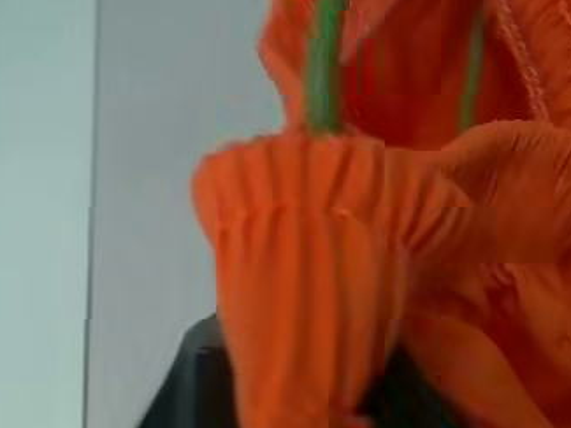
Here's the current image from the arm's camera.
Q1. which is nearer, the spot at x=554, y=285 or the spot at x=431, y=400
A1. The closer one is the spot at x=431, y=400.

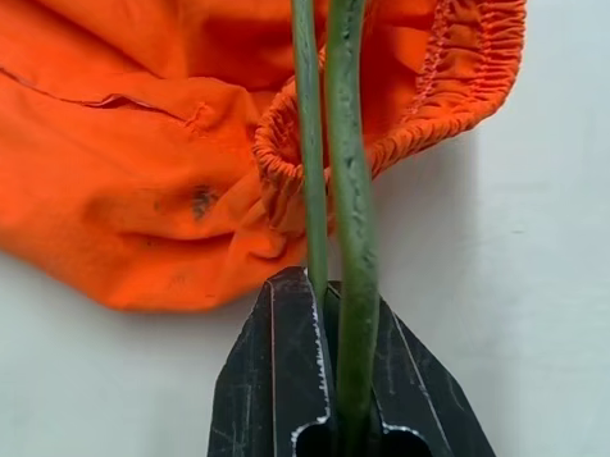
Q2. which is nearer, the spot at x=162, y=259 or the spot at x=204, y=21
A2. The closer one is the spot at x=162, y=259.

